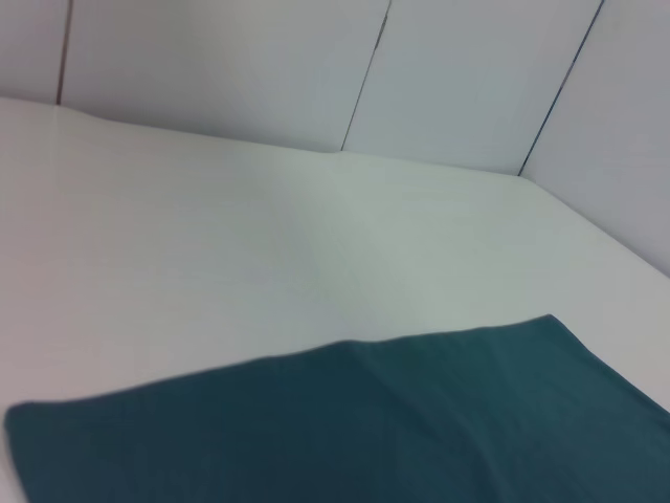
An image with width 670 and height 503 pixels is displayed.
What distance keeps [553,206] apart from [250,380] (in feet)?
2.393

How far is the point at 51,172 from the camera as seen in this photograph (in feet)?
1.990

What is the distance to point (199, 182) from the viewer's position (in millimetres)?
689

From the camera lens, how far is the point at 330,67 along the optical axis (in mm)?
844

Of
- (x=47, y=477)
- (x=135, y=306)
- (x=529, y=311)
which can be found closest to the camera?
(x=47, y=477)

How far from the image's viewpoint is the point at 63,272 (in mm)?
481

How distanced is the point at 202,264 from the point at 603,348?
409 millimetres

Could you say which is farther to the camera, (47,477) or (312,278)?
(312,278)

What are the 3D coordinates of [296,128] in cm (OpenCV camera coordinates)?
(-4.3, -17.4, 87.6)

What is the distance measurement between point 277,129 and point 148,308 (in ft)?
1.471

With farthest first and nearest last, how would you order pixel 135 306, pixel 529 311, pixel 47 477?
pixel 529 311
pixel 135 306
pixel 47 477

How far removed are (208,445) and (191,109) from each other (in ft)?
1.716

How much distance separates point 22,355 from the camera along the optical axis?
0.397m

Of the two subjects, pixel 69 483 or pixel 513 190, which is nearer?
pixel 69 483

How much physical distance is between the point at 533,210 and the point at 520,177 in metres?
0.152

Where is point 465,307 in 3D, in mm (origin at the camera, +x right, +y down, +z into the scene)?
(136, 52, 633)

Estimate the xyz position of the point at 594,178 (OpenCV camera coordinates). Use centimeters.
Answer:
(41.7, -11.9, 100.7)

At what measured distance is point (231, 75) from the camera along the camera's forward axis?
79.7 centimetres

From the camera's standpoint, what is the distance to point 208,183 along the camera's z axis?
2.277ft

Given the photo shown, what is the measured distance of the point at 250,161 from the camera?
31.14 inches

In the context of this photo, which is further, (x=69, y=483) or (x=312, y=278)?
(x=312, y=278)

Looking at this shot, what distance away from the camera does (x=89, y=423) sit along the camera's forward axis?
1.205ft

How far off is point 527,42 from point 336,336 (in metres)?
0.643
